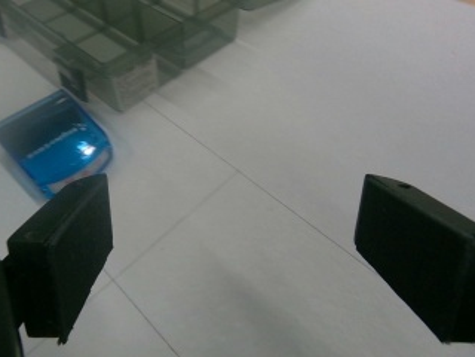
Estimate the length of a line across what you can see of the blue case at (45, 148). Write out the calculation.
Actual size ≈ 4.9 cm
Endpoints: (16, 164), (95, 122)
Apparent size = √((95 − 16)² + (164 − 122)²) = 89 px
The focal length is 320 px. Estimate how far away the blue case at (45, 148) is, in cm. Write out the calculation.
Distance from the camera = focal length × actual size ÷ apparent size = 320 × 4.9 ÷ 89 = 17.6 cm
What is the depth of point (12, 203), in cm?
18.4
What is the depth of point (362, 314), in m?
0.151
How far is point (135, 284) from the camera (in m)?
0.159
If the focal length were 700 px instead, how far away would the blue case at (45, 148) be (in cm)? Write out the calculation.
Distance from the camera = focal length × actual size ÷ apparent size = 700 × 4.9 ÷ 89 = 38.5 cm
